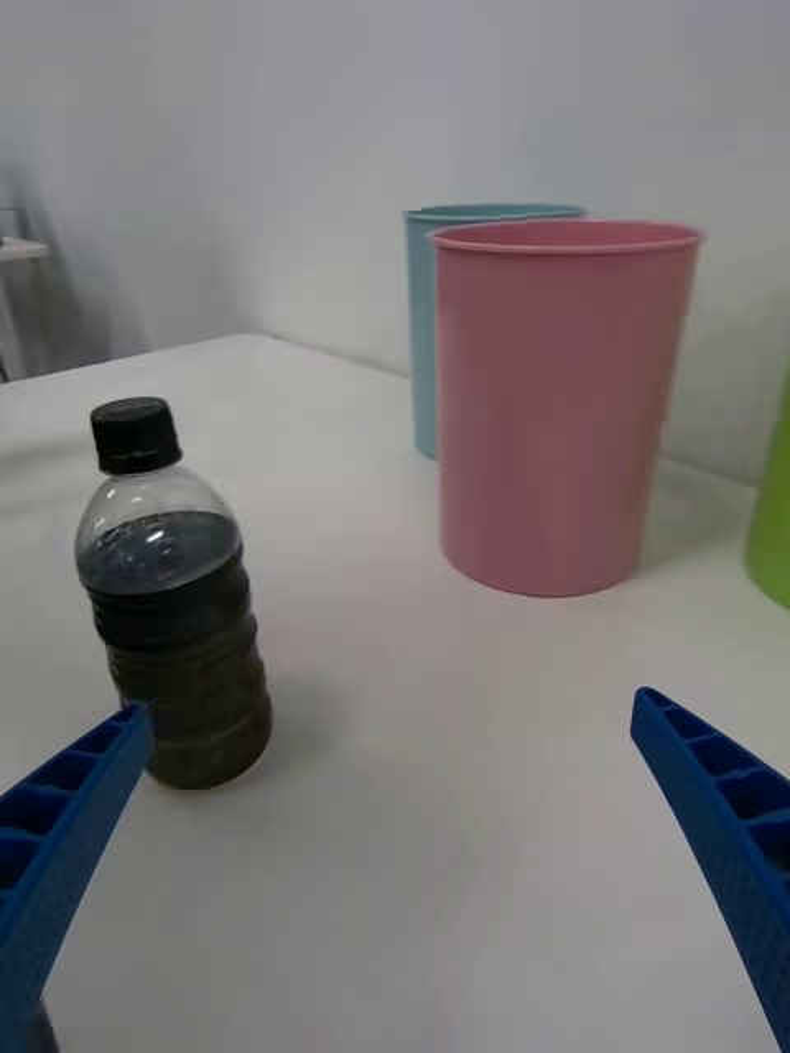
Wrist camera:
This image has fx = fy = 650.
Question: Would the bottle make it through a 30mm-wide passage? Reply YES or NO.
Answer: NO

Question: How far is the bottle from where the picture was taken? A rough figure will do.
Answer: 259mm

